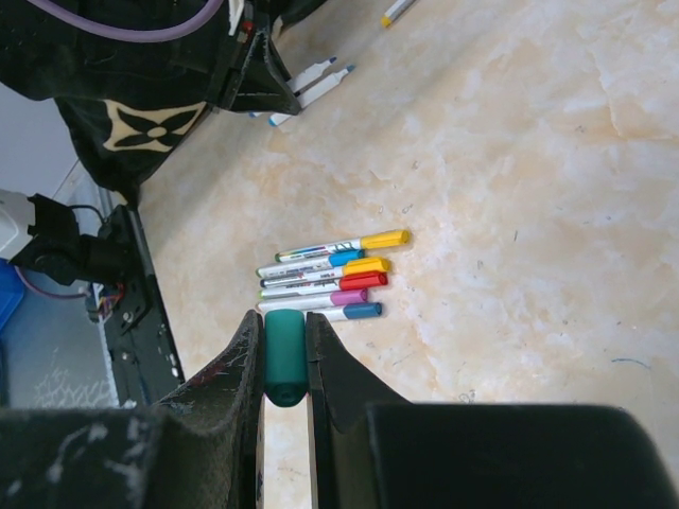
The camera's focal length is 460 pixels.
Which is farther out, the spot at column 455, row 257 or the spot at column 362, row 164?
Answer: The spot at column 362, row 164.
Give me the depth of the spot at column 607, row 220. In centimetres, please.
Answer: About 30.0 cm.
Checking: how far is the spot at column 145, row 163 from my camera right now? In centimetres, please.
Answer: About 62.8 cm.
distance camera the spot at column 392, row 258
In centimetres, please.
Answer: About 38.4 cm.
What's the camera depth reading for the spot at column 497, row 423? In centimetres, please.
Answer: About 3.5 cm.
How much distance lies between the spot at column 392, row 258 and the spot at column 309, row 137, point to point? In centimetres, please.
Answer: About 16.9 cm.
Please give distance of the spot at column 497, row 423 from the spot at column 145, row 163. In centimetres, please.
Answer: About 67.2 cm.
What distance separates the spot at column 309, row 137 from the camera? In centimetres, please.
Answer: About 47.2 cm.
